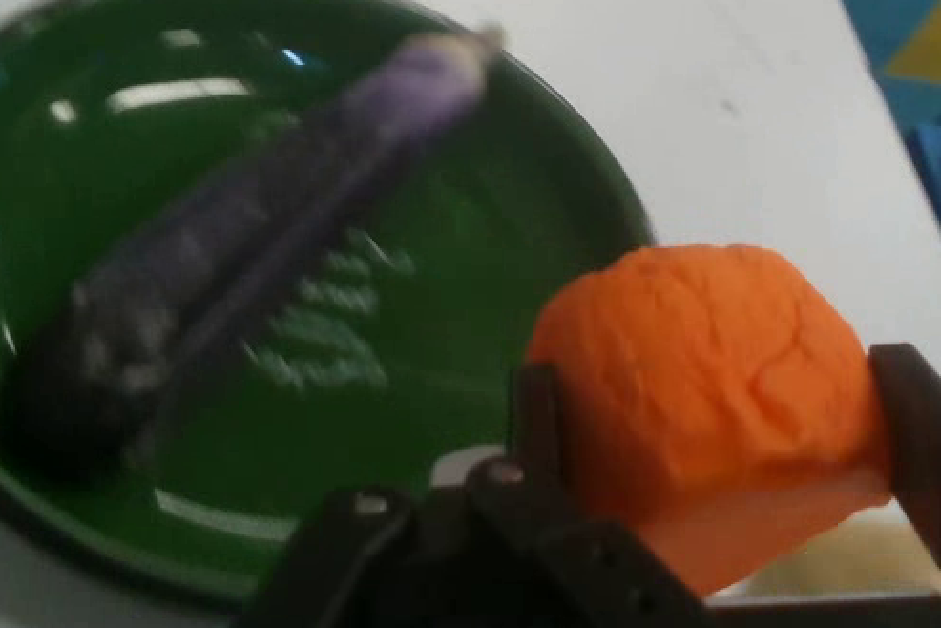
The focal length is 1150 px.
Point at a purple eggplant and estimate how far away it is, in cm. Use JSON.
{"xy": [203, 273], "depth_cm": 30.4}
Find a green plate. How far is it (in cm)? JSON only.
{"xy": [113, 92], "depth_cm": 36.3}
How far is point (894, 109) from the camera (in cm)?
133.9
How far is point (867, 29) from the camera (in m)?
1.22
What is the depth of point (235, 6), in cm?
38.3
